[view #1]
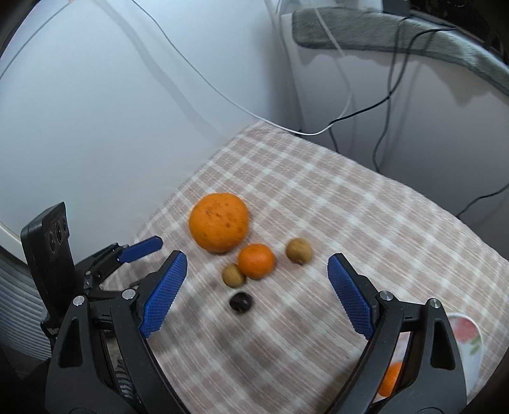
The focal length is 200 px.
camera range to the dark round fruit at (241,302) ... 18.5 cm
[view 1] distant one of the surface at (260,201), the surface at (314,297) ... The surface at (260,201)
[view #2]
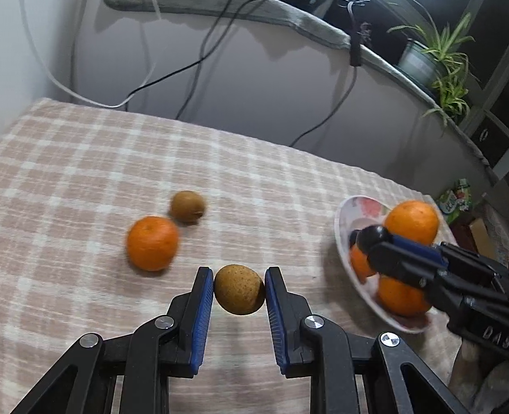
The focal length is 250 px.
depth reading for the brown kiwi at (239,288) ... 11.7 cm
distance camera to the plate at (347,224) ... 26.4 cm
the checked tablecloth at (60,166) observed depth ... 18.6 cm
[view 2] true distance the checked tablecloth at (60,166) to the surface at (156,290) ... 15.4 cm
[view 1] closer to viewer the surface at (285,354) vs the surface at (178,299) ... The surface at (285,354)
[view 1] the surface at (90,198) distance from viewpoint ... 22.6 cm
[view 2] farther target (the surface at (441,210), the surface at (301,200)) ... The surface at (441,210)
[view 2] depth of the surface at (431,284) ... 11.1 cm
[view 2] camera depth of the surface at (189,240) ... 20.1 cm
